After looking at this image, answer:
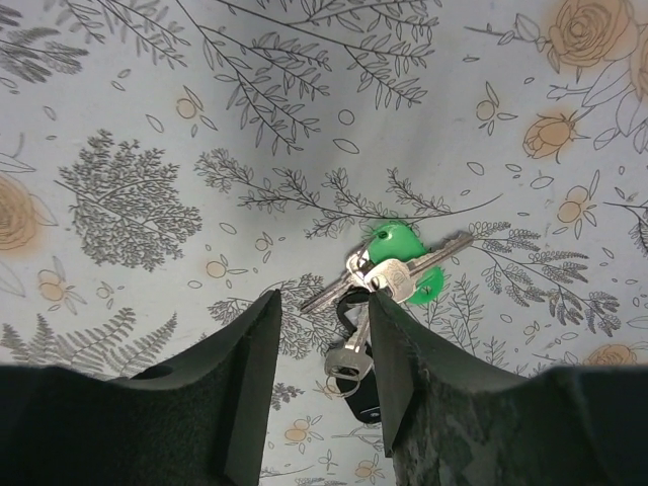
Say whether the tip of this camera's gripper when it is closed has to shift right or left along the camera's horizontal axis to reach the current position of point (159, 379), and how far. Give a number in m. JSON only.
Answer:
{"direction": "left", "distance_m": 0.027}

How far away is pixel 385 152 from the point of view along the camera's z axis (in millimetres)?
163

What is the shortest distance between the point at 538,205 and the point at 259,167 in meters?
0.12

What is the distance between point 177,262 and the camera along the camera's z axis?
0.601 ft

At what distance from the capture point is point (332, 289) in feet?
0.63

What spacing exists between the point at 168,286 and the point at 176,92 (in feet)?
0.29

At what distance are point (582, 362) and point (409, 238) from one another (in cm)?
13.3

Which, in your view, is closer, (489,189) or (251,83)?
(251,83)

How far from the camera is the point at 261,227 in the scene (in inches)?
6.94

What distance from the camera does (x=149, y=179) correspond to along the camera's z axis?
0.541ft

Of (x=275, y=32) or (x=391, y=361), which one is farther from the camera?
(x=275, y=32)

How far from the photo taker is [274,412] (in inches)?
9.08

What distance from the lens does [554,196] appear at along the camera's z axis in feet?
0.57

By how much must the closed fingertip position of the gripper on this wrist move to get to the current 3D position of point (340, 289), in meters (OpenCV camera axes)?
(0.007, 0.001, 0.042)

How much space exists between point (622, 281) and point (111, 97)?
0.806ft

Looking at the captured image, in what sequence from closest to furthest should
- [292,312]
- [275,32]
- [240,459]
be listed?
[240,459]
[275,32]
[292,312]

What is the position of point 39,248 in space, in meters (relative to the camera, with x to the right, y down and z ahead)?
(-0.130, 0.000, 0.178)

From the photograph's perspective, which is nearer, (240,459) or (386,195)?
(240,459)

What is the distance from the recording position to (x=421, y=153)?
6.43 inches

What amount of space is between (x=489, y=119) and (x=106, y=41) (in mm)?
147

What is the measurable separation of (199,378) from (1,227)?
164 mm

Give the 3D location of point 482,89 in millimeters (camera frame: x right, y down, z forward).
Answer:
(60, -61, 152)

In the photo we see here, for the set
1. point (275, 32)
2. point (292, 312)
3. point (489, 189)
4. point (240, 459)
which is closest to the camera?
point (240, 459)

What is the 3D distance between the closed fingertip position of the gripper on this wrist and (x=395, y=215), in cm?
5.2

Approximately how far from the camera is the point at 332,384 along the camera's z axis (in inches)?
8.72

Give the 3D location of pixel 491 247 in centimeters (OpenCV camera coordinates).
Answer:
(7.6, 0.0, 18.4)

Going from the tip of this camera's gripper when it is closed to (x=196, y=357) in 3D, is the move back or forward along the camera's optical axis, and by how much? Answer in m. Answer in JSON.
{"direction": "back", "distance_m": 0.066}
